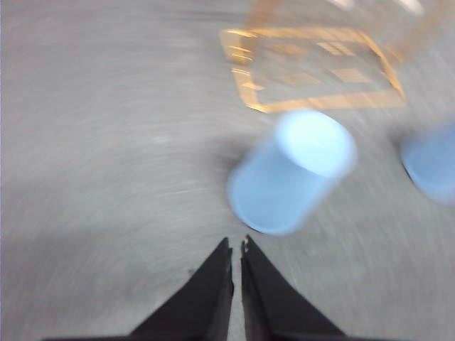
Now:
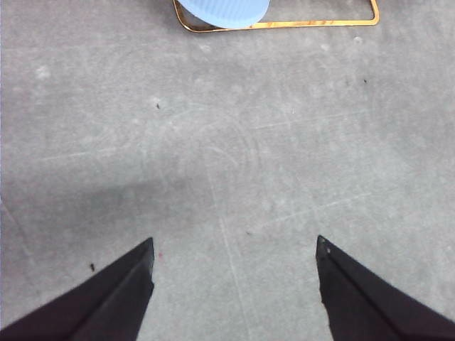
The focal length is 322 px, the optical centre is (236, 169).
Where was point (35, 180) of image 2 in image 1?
[151, 212]
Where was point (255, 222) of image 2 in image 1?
[310, 244]
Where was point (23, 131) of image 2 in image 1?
[143, 179]
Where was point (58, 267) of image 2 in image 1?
[168, 273]
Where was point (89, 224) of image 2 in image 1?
[187, 242]
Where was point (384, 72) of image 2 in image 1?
[404, 126]
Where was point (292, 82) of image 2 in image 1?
hidden
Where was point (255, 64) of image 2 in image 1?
hidden
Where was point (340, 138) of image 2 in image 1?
[374, 178]
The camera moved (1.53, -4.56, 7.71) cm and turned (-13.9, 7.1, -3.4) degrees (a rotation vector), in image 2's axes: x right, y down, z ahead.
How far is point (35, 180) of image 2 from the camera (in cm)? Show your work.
In image 1: (151, 212)
Lens distortion: small
With the camera's turn undone = (151, 212) rotated by (13.9, -7.1, 3.4) degrees = (106, 127)
Disparity in x = 106 - 35 = 71 px
Pixels from centre = 106 - 236 = -130 px
Depth = (focal length · move right - pixels from centre · move ahead) / disparity = (322 · 1.53 - (-130) · 7.71) / 71 = (492.66 - (-1002.3)) / 71 = 1494.96 / 71 = 21.1 cm
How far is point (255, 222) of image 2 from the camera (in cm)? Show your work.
In image 1: (310, 244)
Lens distortion: small
With the camera's turn undone = (310, 244) rotated by (13.9, -7.1, 3.4) degrees = (265, 167)
Disparity in y = 167 - 222 = -55 px
Pixels from centre = 167 - 169 = -2 px
Depth = (focal length · move down - pixels from centre · move ahead) / disparity = (322 · (-4.56) - (-2) · 7.71) / (-55) = (-1468.32 - (-15.42)) / (-55) = -1452.9 / (-55) = 26.4 cm
